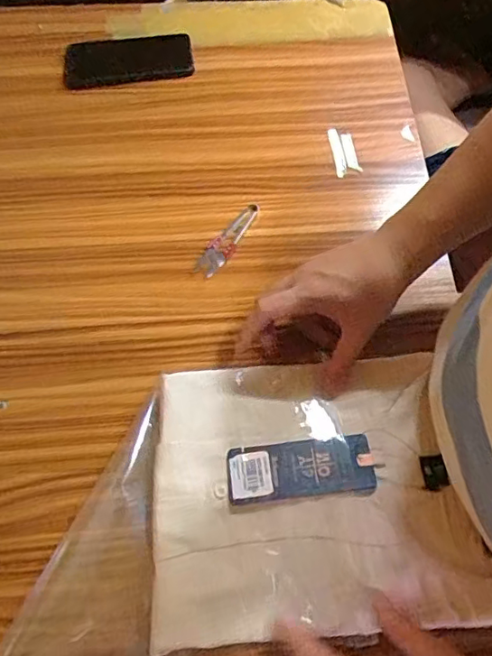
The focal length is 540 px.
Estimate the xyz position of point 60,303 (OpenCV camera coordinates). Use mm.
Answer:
(-187, -28, 569)

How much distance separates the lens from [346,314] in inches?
17.98

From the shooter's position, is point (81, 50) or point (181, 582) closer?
point (181, 582)

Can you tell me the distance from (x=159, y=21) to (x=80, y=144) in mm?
238

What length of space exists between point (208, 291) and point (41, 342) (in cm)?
16.9

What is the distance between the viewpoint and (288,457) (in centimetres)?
46.3

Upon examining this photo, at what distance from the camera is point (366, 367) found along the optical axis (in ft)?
1.640

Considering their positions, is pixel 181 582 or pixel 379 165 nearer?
pixel 181 582

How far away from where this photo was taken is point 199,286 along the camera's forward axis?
22.31 inches

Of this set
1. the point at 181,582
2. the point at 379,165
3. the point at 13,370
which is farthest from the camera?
the point at 379,165

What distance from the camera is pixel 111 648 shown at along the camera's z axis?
44.3cm

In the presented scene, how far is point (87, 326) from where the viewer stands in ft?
1.831

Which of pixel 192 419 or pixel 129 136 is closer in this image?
pixel 192 419

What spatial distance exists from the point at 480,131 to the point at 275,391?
28.9 centimetres

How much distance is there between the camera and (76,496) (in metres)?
0.493

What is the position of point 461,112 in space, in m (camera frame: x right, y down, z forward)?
(0.588, -0.587, 1.357)

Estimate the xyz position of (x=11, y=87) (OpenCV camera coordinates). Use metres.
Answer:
(-0.306, -0.316, 0.700)

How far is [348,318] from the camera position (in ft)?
1.505

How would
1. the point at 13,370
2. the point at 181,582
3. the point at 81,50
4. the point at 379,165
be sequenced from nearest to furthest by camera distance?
the point at 181,582
the point at 13,370
the point at 379,165
the point at 81,50

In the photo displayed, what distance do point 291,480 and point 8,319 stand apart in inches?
12.75

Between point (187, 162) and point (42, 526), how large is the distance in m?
0.404

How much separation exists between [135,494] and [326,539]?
163mm

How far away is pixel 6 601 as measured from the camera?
0.463 m
